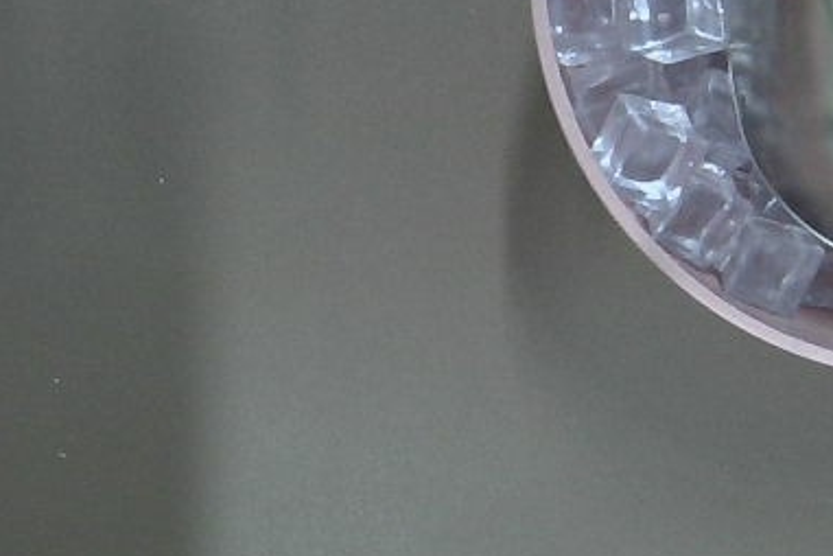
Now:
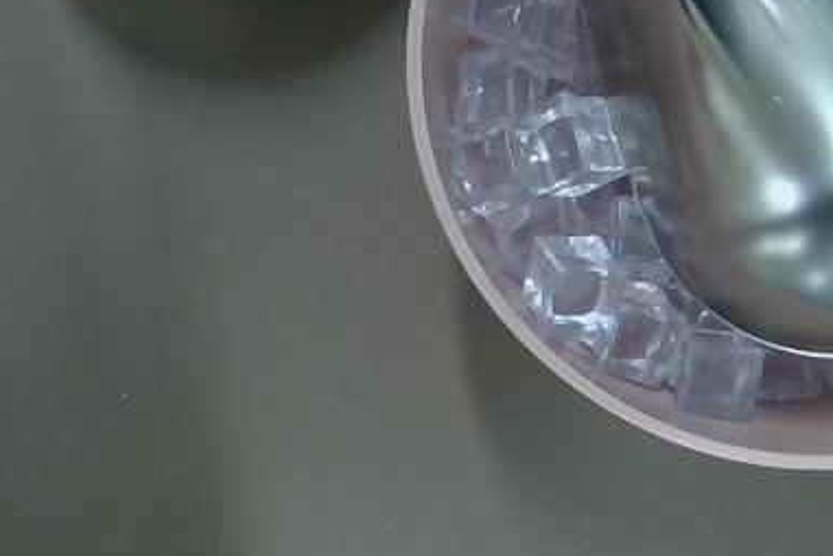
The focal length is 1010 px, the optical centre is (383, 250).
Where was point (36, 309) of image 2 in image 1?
[86, 76]
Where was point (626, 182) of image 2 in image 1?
[723, 57]
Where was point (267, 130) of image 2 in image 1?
out of view
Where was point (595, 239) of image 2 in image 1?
[678, 108]
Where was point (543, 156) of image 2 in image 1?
[642, 15]
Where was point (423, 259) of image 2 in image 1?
[486, 105]
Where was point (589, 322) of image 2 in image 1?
[652, 191]
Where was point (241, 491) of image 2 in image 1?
[260, 298]
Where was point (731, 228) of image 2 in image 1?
[825, 118]
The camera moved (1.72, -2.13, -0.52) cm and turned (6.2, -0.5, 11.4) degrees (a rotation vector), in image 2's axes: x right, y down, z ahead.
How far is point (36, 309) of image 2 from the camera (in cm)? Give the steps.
Same point in image 1: (86, 76)
Lens distortion: small
Without the rotation = (86, 76) rotated by (-6.2, 0.5, -11.4) degrees = (81, 247)
Shift in y = 247 - 309 = -62 px
Pixels from centre = 247 - 250 = -3 px
Depth = (focal length * move down - pixels from centre * move ahead) / shift = (1010 * (-2.13) - (-3) * (-0.52)) / (-62) = (-2151.3 - 1.56) / (-62) = -2152.86 / (-62) = 34.7 cm
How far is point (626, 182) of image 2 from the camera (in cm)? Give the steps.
Same point in image 1: (723, 57)
Lens distortion: small
Without the rotation = (723, 57) rotated by (-6.2, 0.5, -11.4) degrees = (693, 104)
Shift in y = 104 - 182 = -78 px
Pixels from centre = 104 - 250 = -146 px
Depth = (focal length * move down - pixels from centre * move ahead) / shift = (1010 * (-2.13) - (-146) * (-0.52)) / (-78) = (-2151.3 - 75.92) / (-78) = -2227.22 / (-78) = 28.6 cm
